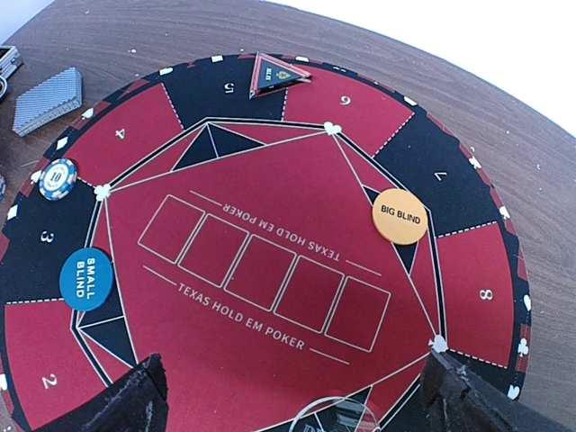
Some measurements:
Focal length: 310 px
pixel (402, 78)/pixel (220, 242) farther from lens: pixel (402, 78)
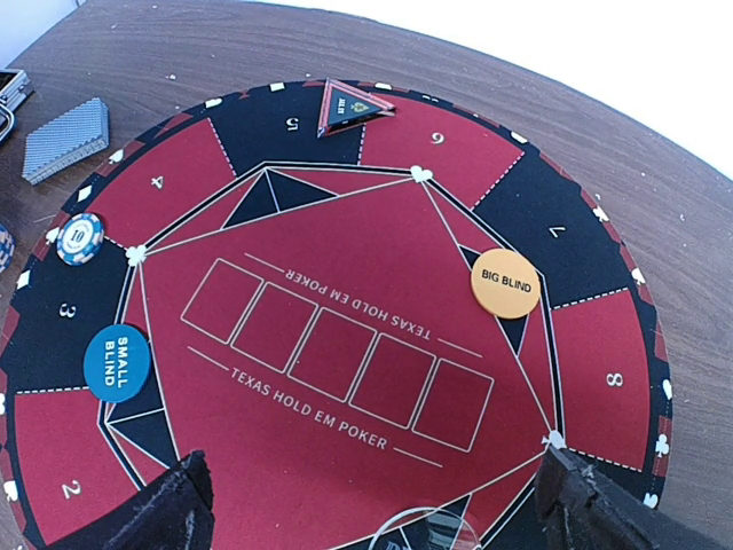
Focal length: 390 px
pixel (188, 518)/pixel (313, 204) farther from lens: pixel (313, 204)
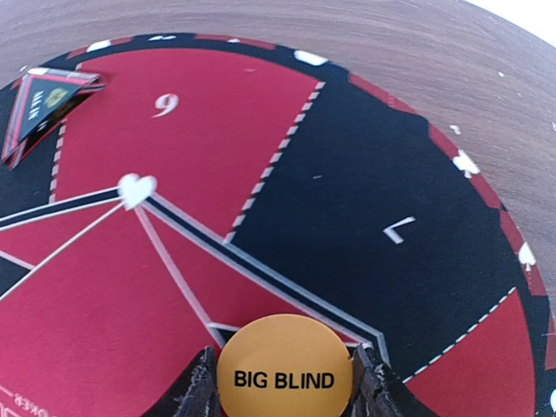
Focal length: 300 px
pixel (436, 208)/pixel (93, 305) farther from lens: pixel (436, 208)
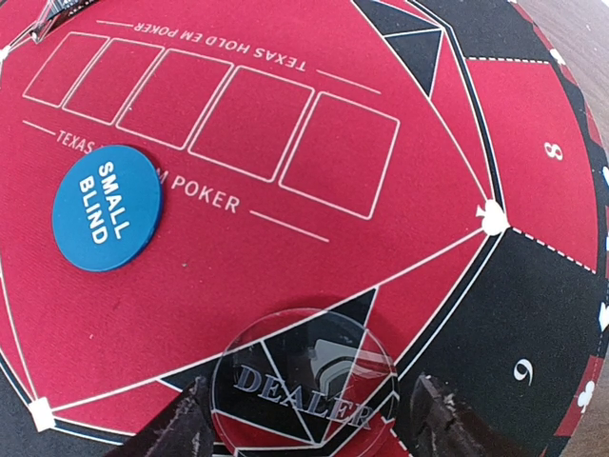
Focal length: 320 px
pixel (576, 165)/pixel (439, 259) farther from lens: pixel (576, 165)
